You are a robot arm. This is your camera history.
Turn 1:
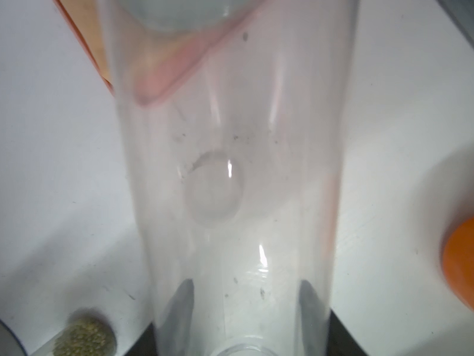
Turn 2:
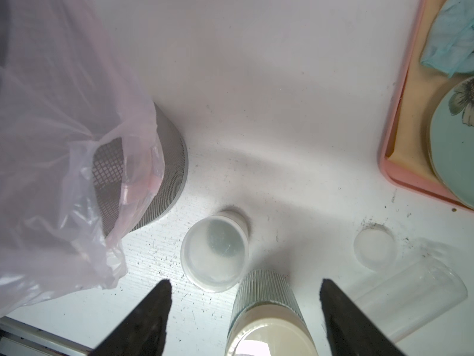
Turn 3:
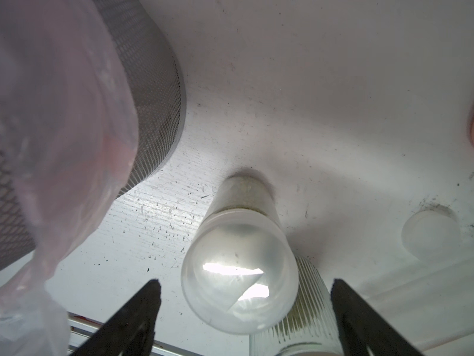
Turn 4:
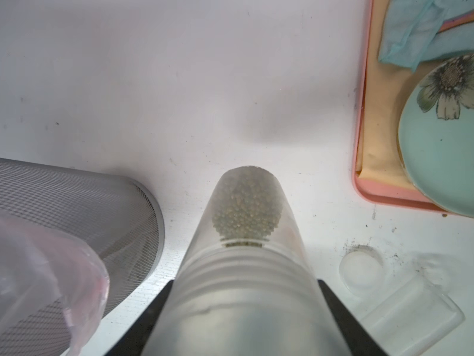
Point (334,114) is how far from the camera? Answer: 29.8 centimeters.
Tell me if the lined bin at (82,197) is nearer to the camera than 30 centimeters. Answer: Yes.
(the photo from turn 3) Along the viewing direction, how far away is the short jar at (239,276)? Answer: 10.6 centimeters.
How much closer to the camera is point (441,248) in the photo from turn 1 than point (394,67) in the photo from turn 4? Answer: 11.1 centimeters.
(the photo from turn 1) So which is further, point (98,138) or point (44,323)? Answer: Point (44,323).
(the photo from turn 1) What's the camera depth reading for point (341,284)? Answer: 18.1 centimeters.
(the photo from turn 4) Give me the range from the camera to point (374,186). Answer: 27.9 centimeters.
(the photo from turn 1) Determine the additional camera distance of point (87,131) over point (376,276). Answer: 4.0 centimeters.
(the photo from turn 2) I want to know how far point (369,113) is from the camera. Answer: 31.5 centimeters.
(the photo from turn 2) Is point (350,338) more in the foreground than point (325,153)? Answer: Yes.
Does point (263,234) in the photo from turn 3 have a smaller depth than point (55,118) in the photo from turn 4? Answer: Yes.
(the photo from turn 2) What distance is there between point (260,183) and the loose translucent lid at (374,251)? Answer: 19.9 centimeters.
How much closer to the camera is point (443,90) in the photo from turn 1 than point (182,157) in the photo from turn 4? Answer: 18.6 centimeters.
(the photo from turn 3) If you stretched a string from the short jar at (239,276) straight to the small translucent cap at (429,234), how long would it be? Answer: 26.1 centimeters.
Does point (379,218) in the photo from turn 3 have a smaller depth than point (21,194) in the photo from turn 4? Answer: No.
